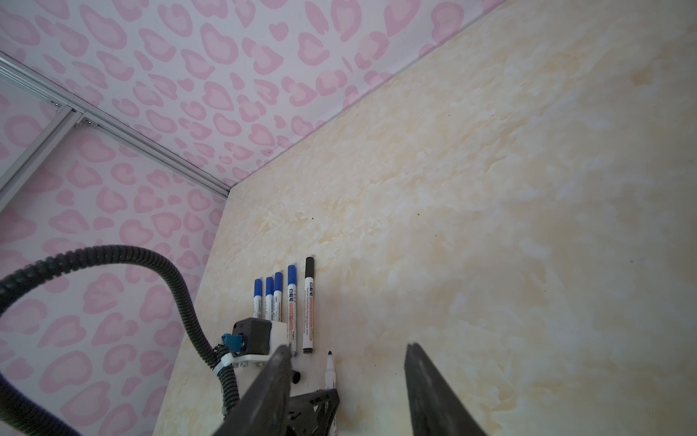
<question>Gripper yanks the blue pen cap at [279, 274] sideways, camera view: which way does it go, left or right?</question>
<answer>right</answer>
<question>Swiping the blue pen cap at [279, 274] away from the gripper: left or right, from the camera's view?</question>
<answer>left</answer>
